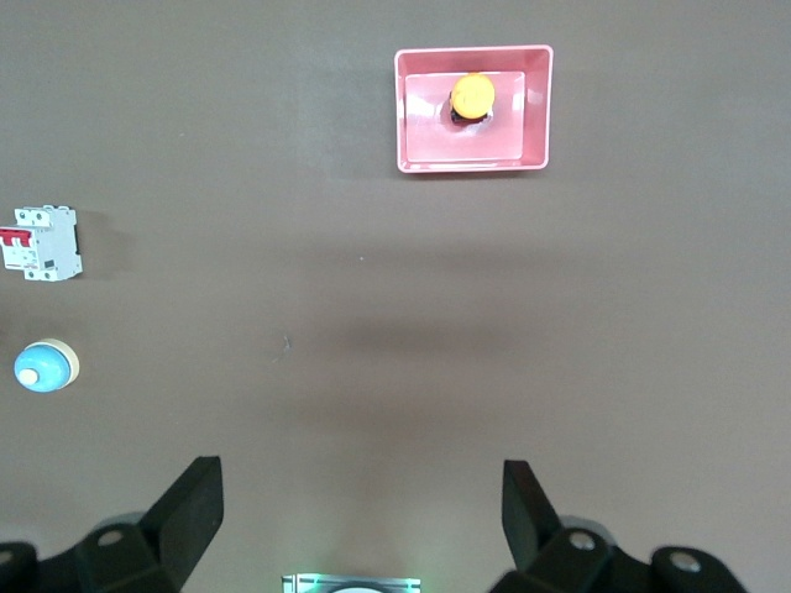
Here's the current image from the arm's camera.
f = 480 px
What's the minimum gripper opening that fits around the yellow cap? ~4.0 cm
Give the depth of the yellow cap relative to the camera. ~44.7 cm
